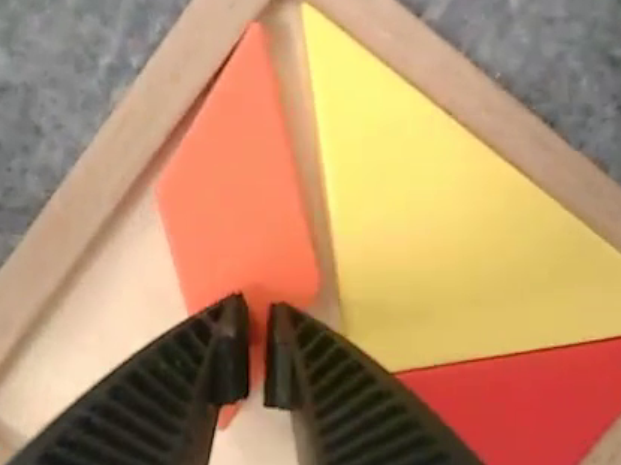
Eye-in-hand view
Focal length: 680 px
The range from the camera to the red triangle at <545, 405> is 14.3 centimeters.
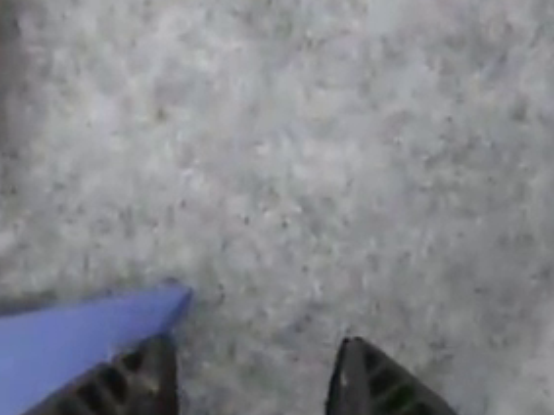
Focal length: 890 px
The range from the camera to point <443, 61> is 13.7 centimeters.
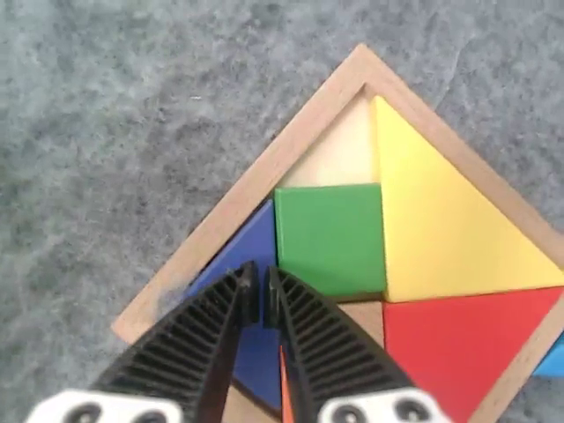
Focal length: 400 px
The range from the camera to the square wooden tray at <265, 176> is 13.9 centimeters.
